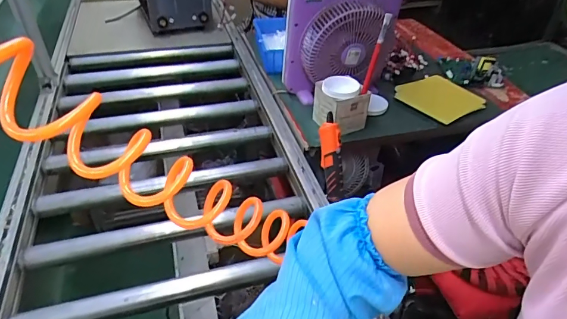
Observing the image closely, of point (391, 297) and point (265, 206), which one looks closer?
point (391, 297)

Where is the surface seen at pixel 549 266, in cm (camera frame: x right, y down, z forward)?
(15.1, 6.1, 22.8)

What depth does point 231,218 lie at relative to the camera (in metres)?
0.877

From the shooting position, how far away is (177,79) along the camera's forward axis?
4.742 ft

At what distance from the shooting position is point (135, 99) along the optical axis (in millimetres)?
1279

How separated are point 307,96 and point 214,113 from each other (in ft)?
1.003

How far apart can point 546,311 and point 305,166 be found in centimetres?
75.7

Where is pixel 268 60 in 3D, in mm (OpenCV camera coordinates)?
(-46, -299, 1211)

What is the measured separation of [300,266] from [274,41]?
1117 mm

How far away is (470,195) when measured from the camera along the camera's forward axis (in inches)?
10.29

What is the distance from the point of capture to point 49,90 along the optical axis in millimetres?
1184

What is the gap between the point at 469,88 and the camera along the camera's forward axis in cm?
129.1

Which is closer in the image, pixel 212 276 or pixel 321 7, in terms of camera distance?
pixel 212 276

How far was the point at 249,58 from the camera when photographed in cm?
135.0

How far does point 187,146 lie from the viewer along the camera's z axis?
1083 millimetres

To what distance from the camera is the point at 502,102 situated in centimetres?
125.0

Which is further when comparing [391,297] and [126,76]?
[126,76]

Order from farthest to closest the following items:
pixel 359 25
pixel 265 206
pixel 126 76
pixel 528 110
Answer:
pixel 126 76
pixel 359 25
pixel 265 206
pixel 528 110

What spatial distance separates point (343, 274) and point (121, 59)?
1335mm

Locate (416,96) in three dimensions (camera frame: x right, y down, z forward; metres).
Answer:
(0.406, -0.195, 1.233)

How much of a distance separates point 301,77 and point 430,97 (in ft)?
1.348

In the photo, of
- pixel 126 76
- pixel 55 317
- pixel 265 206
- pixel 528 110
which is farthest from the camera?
pixel 126 76

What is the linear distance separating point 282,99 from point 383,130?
12.07 inches
